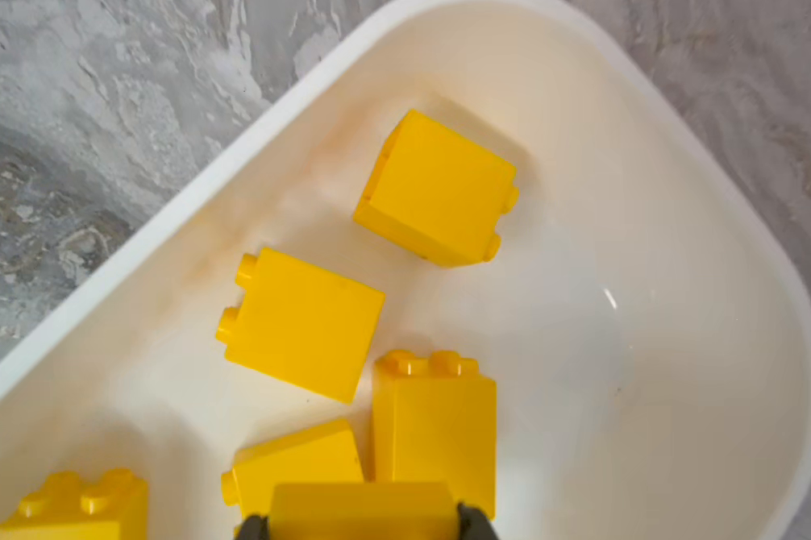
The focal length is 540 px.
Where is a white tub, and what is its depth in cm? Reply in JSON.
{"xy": [638, 323], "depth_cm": 18.8}
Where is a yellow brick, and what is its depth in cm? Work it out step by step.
Pixel: (300, 327)
Edges: (242, 301), (368, 349)
Span in pixels = √((368 − 242)² + (349 − 301)²) = 135 px
Physical span ≈ 3.9 cm
Distance from the camera = focal length × physical span / span in pixels = 540 × 3.9 / 135 = 15.6 cm
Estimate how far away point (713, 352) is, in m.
0.162
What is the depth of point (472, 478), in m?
0.161
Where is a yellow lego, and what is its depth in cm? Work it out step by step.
Pixel: (439, 193)
Edges: (376, 161), (495, 223)
Span in pixels = √((495 − 376)² + (223 − 161)²) = 134 px
Physical span ≈ 4.2 cm
Distance from the camera = focal length × physical span / span in pixels = 540 × 4.2 / 134 = 16.9 cm
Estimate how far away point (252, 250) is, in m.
0.184
